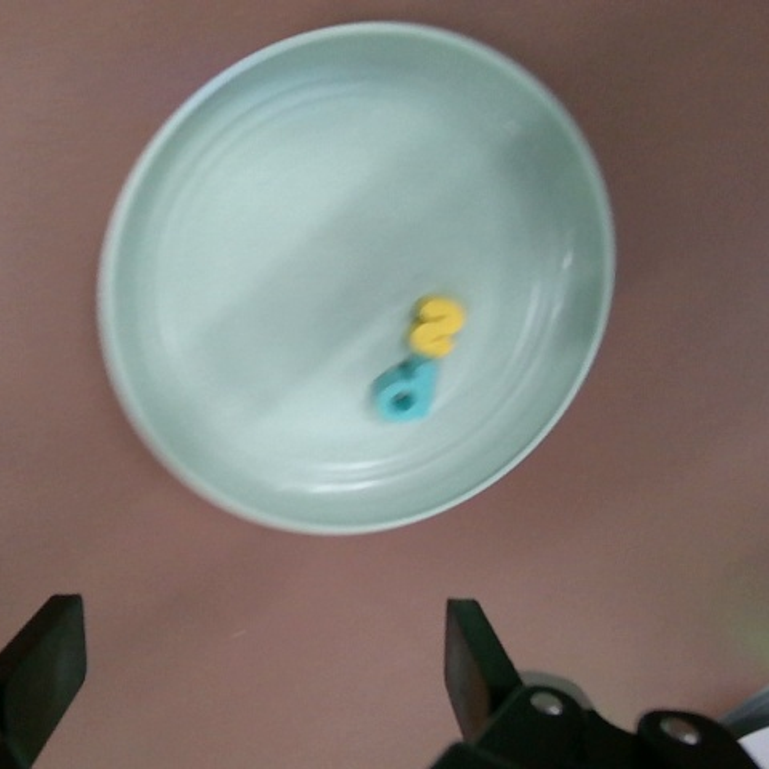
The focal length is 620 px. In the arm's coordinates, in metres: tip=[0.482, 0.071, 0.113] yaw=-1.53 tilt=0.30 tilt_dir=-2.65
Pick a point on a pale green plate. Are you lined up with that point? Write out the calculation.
Pale green plate: pixel (362, 169)
Where the gripper would land: (247, 424)
Offset right in the picture: about 0.049 m
Offset up in the picture: about 0.105 m
Picture right, in the arm's axes = (cos(yaw), sin(yaw)) = (cos(-1.53), sin(-1.53)) = (0.041, -0.999)
Picture up, in the arm's axes = (-sin(yaw), cos(yaw)) = (0.999, 0.041)
Move = offset right * picture right + offset up * picture up = 0.049 * (0.041, -0.999) + 0.105 * (0.999, 0.041) = (0.107, -0.045) m
Target = tip + move = (0.482, 0.071) + (0.107, -0.045) = (0.589, 0.026) m
Length of the move = sqrt(0.107^2 + (-0.045)^2) = 0.116 m
Lined up (within 0.02 m)? 0.116 >= 0.02, so no
